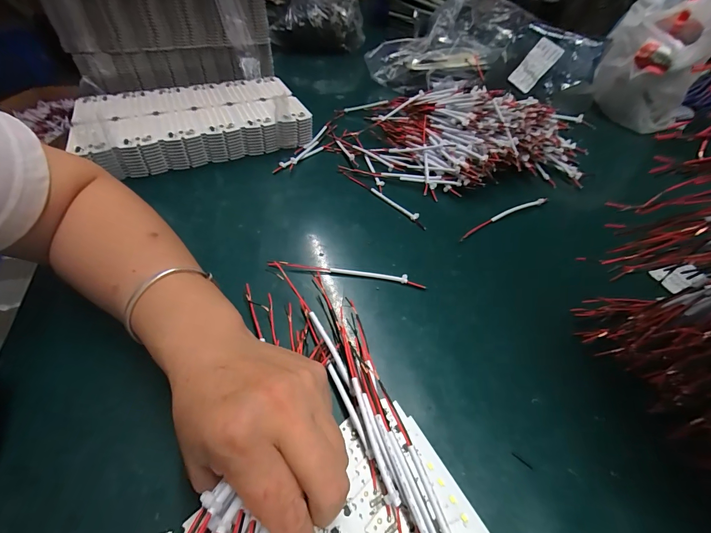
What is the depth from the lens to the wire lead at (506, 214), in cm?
38.1
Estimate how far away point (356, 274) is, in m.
0.312
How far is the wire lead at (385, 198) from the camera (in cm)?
40.8
